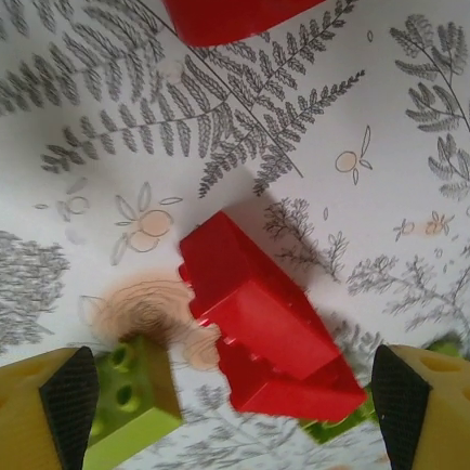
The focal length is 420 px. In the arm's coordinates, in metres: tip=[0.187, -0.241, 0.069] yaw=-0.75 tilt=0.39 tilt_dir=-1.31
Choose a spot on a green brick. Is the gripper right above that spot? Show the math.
Green brick: pixel (130, 394)
Spot straight below the gripper: (174, 219)
Offset right in the image ~ -0.027 m
Offset up in the image ~ -0.056 m
Image right, in the arm's axes = (cos(yaw), sin(yaw)) = (cos(-0.75), sin(-0.75)) = (0.732, -0.682)
Image up, in the arm's axes = (-sin(yaw), cos(yaw)) = (0.682, 0.732)
Move = offset right * image right + offset up * image up = -0.027 * (0.732, -0.682) + (-0.056) * (0.682, 0.732) = (-0.058, -0.023) m
New position = tip + move = (0.187, -0.241) + (-0.058, -0.023) = (0.129, -0.264) m
Length of the move = sqrt((-0.058)**2 + (-0.023)**2) = 0.062 m
Lined up (within 0.02 m)? 0.062 >= 0.02, so no
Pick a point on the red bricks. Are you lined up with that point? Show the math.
Red bricks: pixel (271, 324)
Spot straight below the gripper: (174, 219)
Offset right in the image ~ 0.020 m
Offset up in the image ~ -0.023 m
Image right, in the arm's axes = (cos(yaw), sin(yaw)) = (cos(-0.75), sin(-0.75)) = (0.732, -0.682)
Image up, in the arm's axes = (-sin(yaw), cos(yaw)) = (0.682, 0.732)
Move = offset right * image right + offset up * image up = 0.020 * (0.732, -0.682) + (-0.023) * (0.682, 0.732) = (-0.001, -0.030) m
New position = tip + move = (0.187, -0.241) + (-0.001, -0.030) = (0.186, -0.271) m
Length of the move = sqrt((-0.001)**2 + (-0.030)**2) = 0.030 m
Lined up (within 0.02 m)? 0.030 >= 0.02, so no
